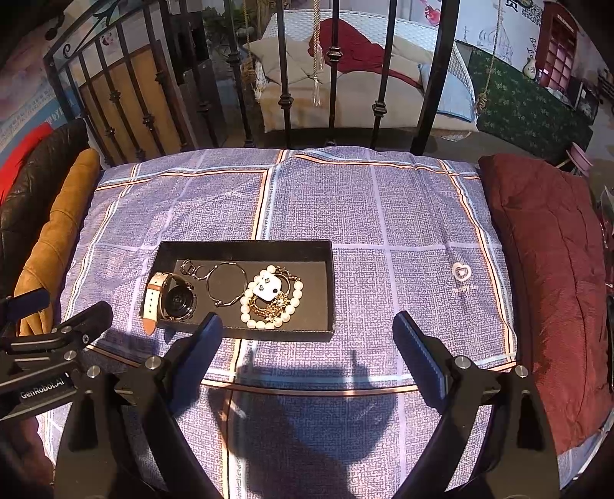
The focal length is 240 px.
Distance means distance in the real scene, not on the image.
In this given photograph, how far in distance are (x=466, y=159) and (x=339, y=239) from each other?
1484mm

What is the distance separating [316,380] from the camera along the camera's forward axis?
199 millimetres

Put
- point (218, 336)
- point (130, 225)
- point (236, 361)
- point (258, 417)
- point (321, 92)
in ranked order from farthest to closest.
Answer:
point (321, 92) > point (130, 225) > point (236, 361) > point (258, 417) > point (218, 336)

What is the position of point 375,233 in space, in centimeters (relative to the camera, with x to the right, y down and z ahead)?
(8.9, -1.9, 29.1)

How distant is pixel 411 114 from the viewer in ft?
2.817

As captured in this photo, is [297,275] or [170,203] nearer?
[297,275]

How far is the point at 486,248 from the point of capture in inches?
10.16

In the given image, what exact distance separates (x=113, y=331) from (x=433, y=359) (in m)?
0.328

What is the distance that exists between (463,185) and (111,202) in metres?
0.647

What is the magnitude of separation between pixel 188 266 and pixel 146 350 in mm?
119

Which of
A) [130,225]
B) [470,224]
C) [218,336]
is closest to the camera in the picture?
[218,336]

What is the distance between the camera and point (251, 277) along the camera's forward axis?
26.2 centimetres

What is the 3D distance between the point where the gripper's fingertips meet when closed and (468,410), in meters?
0.098

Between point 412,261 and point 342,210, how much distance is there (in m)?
0.114

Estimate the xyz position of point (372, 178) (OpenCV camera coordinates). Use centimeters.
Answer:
(10.2, -10.7, 34.0)

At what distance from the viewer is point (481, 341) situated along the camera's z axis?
19.8 cm

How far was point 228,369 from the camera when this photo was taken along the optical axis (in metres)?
0.204

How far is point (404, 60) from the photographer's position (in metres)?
0.921

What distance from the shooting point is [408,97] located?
35.32 inches

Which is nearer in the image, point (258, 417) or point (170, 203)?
point (258, 417)

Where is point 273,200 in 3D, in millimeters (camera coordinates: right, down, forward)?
(-46, -67, 325)

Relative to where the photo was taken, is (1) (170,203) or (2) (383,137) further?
(2) (383,137)

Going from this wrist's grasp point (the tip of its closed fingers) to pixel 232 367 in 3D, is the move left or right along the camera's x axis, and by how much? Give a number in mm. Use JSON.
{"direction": "left", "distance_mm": 74}

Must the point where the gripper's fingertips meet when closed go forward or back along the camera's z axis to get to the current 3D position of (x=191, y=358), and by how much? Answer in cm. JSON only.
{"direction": "back", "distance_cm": 5.5}

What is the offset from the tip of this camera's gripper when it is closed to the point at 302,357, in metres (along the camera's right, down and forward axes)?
(-0.005, 0.070, 0.084)

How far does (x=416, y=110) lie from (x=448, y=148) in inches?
23.14

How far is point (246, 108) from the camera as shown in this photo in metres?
0.518
